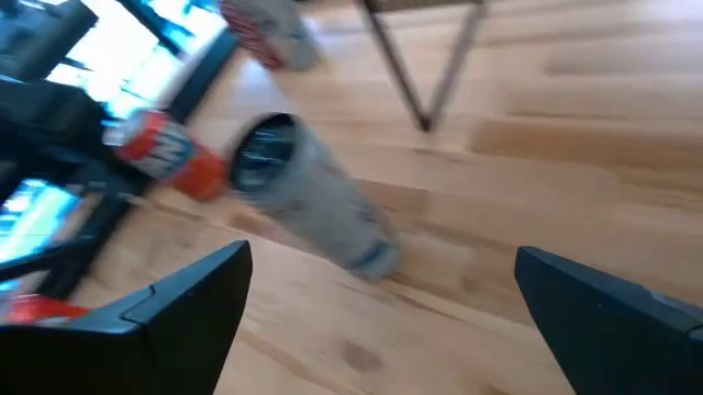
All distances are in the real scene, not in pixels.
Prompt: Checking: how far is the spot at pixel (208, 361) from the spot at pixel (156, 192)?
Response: Approximately 522 mm

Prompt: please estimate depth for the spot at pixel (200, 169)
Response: Approximately 424 mm

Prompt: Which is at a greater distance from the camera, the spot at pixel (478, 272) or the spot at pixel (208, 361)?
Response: The spot at pixel (478, 272)

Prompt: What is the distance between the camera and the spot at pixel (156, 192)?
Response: Approximately 528 mm

